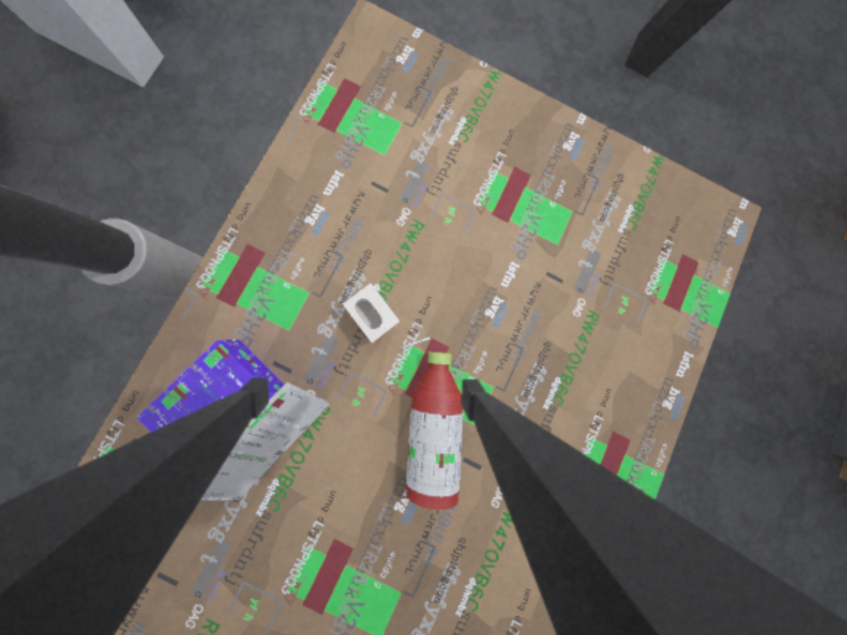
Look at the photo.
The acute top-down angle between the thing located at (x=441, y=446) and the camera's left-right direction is 86 deg.
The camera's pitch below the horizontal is 80 deg.
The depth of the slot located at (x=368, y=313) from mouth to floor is 4.2 cm.
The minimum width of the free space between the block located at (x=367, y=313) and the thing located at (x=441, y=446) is 5.8 cm.
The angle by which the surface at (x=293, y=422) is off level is 56 deg.
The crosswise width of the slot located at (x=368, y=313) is 2.2 cm.
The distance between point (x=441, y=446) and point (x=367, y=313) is 19.1 cm.
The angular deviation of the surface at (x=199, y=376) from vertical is 90 deg.
